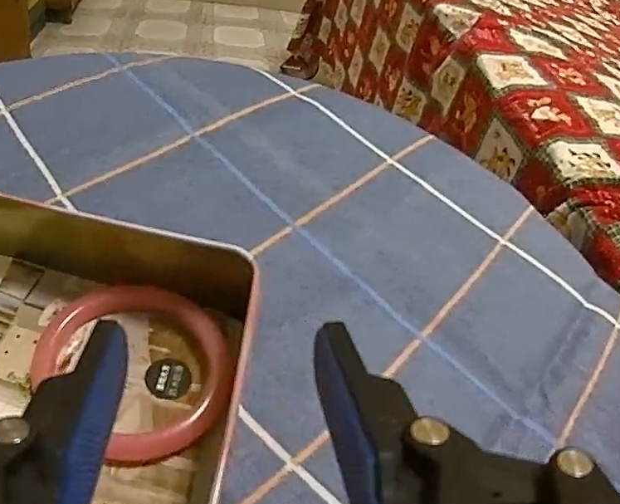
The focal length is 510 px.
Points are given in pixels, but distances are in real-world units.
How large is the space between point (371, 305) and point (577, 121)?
1.275 ft

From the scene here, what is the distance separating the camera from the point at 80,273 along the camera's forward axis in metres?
0.212

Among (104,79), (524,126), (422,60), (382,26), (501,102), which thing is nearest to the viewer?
(104,79)

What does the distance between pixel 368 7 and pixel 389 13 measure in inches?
5.04

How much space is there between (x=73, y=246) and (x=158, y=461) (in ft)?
0.315

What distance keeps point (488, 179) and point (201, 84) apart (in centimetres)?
21.2

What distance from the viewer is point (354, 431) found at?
0.089m

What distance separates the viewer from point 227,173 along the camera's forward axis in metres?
0.288

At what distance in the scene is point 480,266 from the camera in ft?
0.918

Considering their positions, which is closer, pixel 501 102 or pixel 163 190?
pixel 163 190

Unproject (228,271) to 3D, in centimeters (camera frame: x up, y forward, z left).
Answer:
(-0.8, 19.7, 3.2)

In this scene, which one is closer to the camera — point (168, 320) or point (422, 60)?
point (168, 320)

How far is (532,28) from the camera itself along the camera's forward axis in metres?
0.717

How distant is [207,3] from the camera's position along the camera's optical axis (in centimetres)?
202.1

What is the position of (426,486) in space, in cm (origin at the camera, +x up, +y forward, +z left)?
(-3.8, 7.5, -2.0)

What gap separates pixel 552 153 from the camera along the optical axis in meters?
0.448

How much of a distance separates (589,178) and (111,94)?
0.406m

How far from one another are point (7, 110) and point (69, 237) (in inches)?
5.94

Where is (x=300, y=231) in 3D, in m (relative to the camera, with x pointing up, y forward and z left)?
(0.011, 0.273, 0.005)

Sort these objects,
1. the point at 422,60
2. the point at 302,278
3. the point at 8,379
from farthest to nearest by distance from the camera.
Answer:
1. the point at 422,60
2. the point at 302,278
3. the point at 8,379

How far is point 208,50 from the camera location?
1.695 metres

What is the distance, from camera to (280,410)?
0.201 meters

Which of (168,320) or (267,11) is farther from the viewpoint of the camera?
(267,11)
